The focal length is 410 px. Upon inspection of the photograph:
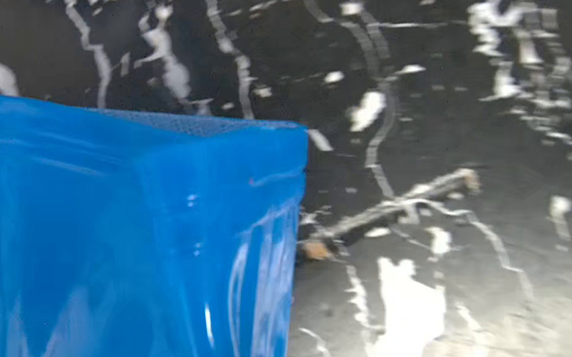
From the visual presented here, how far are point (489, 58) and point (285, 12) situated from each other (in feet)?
0.247

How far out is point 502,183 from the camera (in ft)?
0.521

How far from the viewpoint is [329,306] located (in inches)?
6.33

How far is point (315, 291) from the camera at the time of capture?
0.528ft

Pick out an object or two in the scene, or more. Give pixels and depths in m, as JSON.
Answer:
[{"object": "small twig", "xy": [395, 206], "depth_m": 0.160}]

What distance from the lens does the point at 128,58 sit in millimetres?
161

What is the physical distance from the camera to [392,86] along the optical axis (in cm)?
15.9

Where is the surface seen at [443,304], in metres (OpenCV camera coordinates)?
(0.057, 0.044, 0.160)

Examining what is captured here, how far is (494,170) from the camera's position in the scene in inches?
6.25

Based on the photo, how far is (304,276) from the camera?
161mm

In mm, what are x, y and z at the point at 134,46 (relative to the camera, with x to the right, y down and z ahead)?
(-62, -50, 161)

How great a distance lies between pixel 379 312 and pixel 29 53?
172mm

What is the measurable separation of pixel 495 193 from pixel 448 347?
0.056m

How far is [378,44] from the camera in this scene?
0.159 m
